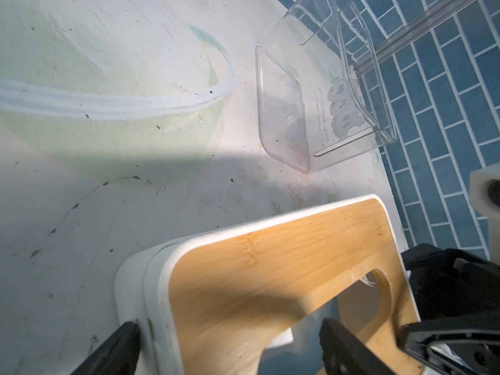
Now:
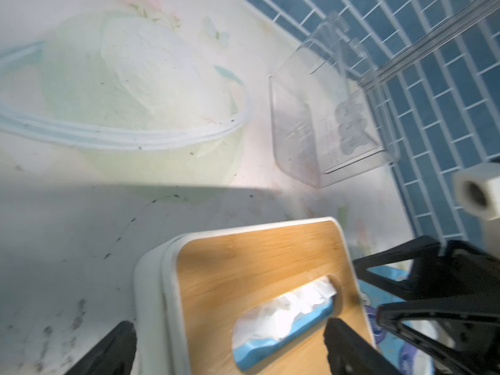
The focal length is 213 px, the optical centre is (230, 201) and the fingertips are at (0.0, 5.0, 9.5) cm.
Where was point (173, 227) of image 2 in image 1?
[132, 217]
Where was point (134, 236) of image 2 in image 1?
[76, 228]
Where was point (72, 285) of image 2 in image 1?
out of view
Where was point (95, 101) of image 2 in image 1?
[20, 50]
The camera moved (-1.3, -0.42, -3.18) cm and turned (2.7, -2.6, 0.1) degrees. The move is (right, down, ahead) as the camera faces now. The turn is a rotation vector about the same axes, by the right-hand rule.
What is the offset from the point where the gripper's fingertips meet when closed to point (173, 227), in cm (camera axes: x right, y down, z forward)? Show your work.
Same point in image 1: (132, 217)
Lens distortion: small
With the camera's turn undone = (132, 217) rotated by (-2.7, 2.6, -0.1) degrees = (143, 227)
Parallax in x = 143 - 173 = -30 px
Pixels from centre = 143 - 230 = -87 px
Depth = (focal length * move right - pixels from centre * move ahead) / parallax = (213 * (-1.3) - (-87) * (-3.18)) / (-30) = (-276.9 - 276.66) / (-30) = -553.56 / (-30) = 18.5 cm
Right of the camera: about -4.9 cm
Down from the camera: about 2.1 cm
From the fingertips = (right, down, depth) - fingertips = (-4.9, 2.1, 18.5) - (0.0, 5.0, 9.5) = (-4.9, -2.9, 9.0) cm
Between the fingers? no
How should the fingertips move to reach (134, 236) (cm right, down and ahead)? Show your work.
Same point in image 1: (76, 228)
Lens distortion: small
With the camera's turn undone = (76, 228) rotated by (-2.7, 2.6, -0.1) degrees = (89, 238)
Parallax in x = 89 - 134 = -45 px
Pixels from centre = 89 - 230 = -141 px
Depth = (focal length * move right - pixels from centre * move ahead) / parallax = (213 * (-1.3) - (-141) * (-3.18)) / (-45) = (-276.9 - 448.38) / (-45) = -725.28 / (-45) = 16.1 cm
Right of the camera: about -7.2 cm
Down from the camera: about 2.5 cm
From the fingertips = (right, down, depth) - fingertips = (-7.2, 2.5, 16.1) - (0.0, 5.0, 9.5) = (-7.2, -2.5, 6.6) cm
Between the fingers? no
